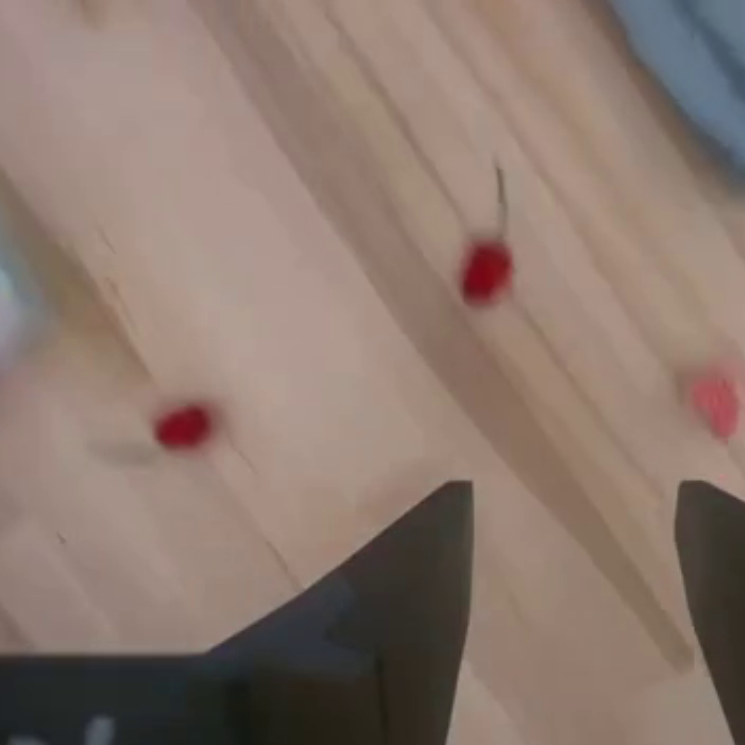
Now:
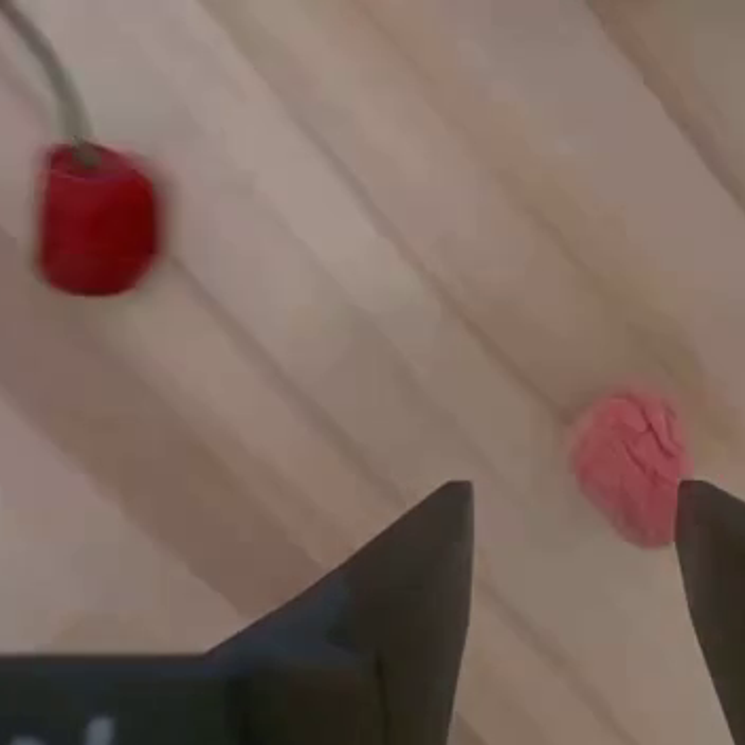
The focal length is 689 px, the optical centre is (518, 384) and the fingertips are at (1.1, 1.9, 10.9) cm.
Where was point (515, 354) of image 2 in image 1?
[668, 355]
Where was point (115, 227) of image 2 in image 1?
[491, 272]
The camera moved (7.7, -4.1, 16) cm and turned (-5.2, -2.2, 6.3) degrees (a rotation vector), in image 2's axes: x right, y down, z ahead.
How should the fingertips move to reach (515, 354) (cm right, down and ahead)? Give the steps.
In image 1: (668, 355)
Lens distortion: small
Without the rotation = (668, 355) rotated by (5.2, 2.2, -6.3) degrees = (690, 273)
Parallax in x = 690 - 515 = 175 px
Pixels from centre = 690 - 518 = 172 px
Depth = (focal length * move right - pixels from centre * move ahead) / parallax = (689 * 7.7 - 172 * 16) / 175 = (5305.3 - 2752) / 175 = 2553.3 / 175 = 14.6 cm
Right of the camera = (x - centre x) * depth / focal length = (515 - 518) * 14.6 / 689 = -0.1 cm
Down from the camera = (y - centre y) * depth / focal length = (354 - 384) * 14.6 / 689 = -0.6 cm
From the fingertips = (right, down, depth) - fingertips = (-0.1, -0.6, 14.6) - (1.1, 1.9, 10.9) = (-1.2, -2.5, 3.7) cm
Between the fingers? no
